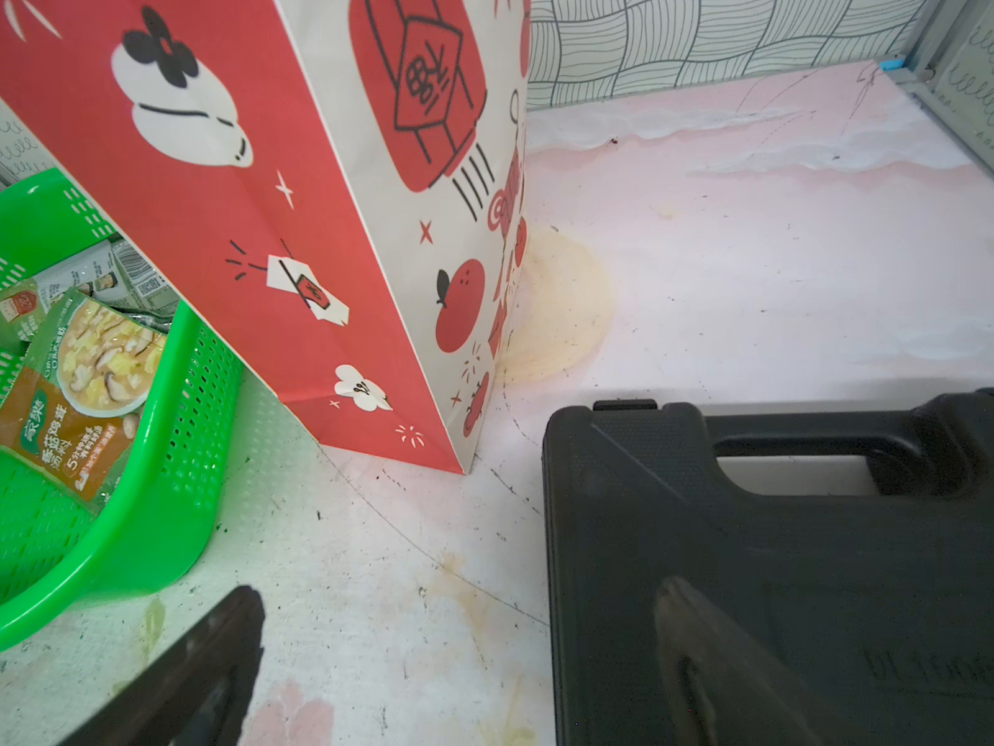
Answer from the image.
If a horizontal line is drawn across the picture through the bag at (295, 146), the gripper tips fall below it.
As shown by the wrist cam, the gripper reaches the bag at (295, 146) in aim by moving up.
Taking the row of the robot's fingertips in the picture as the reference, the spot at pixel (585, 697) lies below it.
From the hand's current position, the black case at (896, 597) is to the right.
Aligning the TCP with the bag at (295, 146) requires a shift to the left.
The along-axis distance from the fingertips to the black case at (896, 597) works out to 3.0 cm.
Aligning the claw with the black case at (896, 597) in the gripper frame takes 14.6 cm to the right and 3.8 cm down.
